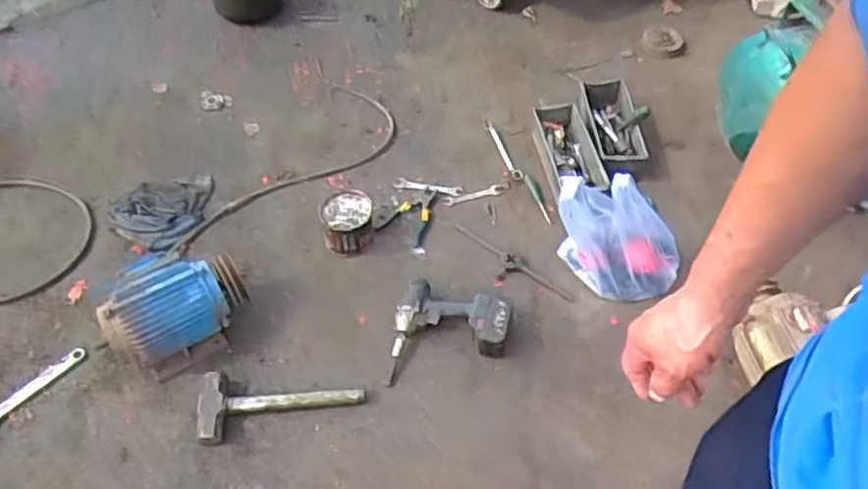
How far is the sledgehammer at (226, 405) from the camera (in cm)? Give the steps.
Edge pixels: (196, 403), (364, 402)
Real size across the line of sight ≈ 34.1 cm
Apparent size = √((364 − 196)² + (403 − 402)²) = 168 px
Focal length ≈ 690 px
Depth = focal length × real size / apparent size = 690 × 34.1 / 168 = 140.1 cm
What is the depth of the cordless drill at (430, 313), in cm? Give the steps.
Edge pixels: (393, 325), (510, 325)
Real size across the line of sight ≈ 24.7 cm
Apparent size = 510 − 393 = 117 px
Depth = focal length × real size / apparent size = 690 × 24.7 / 117 = 145.7 cm
